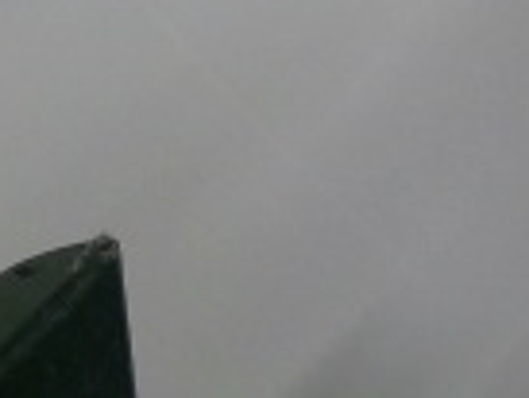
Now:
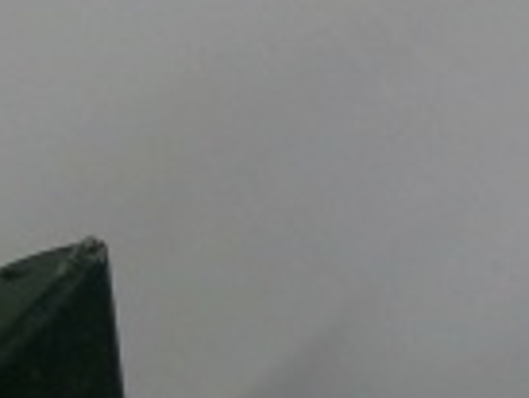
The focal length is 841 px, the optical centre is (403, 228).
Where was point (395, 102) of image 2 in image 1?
[341, 287]
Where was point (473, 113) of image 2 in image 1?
[420, 299]
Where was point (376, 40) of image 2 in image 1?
[318, 217]
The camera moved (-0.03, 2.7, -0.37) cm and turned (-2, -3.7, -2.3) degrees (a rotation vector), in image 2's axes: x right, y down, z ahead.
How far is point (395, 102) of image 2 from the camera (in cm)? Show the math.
Match in image 1: (341, 287)
Lens distortion: small
Corrected for the turn = (341, 287) rotated by (2, 3.7, 2.3) degrees = (394, 256)
Parallax in y = 256 - 102 = 154 px
Pixels from centre = 256 - 228 = 28 px
Depth = (focal length × move down - pixels from centre × move ahead) / parallax = (841 × 2.7 - 28 × (-0.37)) / 154 = (2270.7 - (-10.36)) / 154 = 2281.06 / 154 = 14.8 cm
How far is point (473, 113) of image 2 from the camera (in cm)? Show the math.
Match in image 1: (420, 299)
Lens distortion: small
Corrected for the turn = (420, 299) rotated by (2, 3.7, 2.3) degrees = (472, 271)
Parallax in y = 271 - 113 = 158 px
Pixels from centre = 271 - 228 = 43 px
Depth = (focal length × move down - pixels from centre × move ahead) / parallax = (841 × 2.7 - 43 × (-0.37)) / 158 = (2270.7 - (-15.91)) / 158 = 2286.61 / 158 = 14.5 cm
